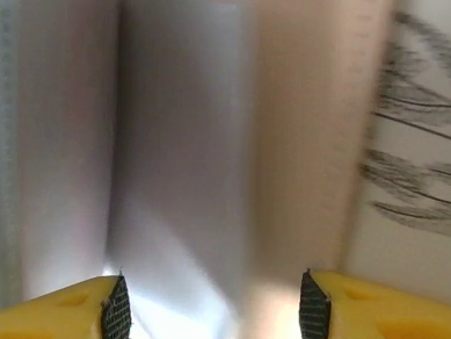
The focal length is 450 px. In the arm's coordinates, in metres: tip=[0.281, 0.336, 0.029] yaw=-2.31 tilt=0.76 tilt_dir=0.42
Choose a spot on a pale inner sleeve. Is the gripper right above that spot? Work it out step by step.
Pale inner sleeve: pixel (173, 192)
Where the gripper would land: (247, 274)
Offset right in the picture ≈ -0.018 m
Offset up in the picture ≈ 0.018 m
Picture right, in the arm's axes = (cos(yaw), sin(yaw)) = (cos(-2.31), sin(-2.31)) = (-0.674, -0.739)
Picture up, in the arm's axes = (-sin(yaw), cos(yaw)) = (0.739, -0.674)
Move = offset right × picture right + offset up × picture up = -0.018 × (-0.674, -0.739) + 0.018 × (0.739, -0.674) = (0.025, 0.001) m
Target = tip + move = (0.281, 0.336) + (0.025, 0.001) = (0.306, 0.337) m
Length of the move = √(0.025² + 0.001²) = 0.025 m
Lined up (within 0.02 m)? 0.025 ≥ 0.02, so no
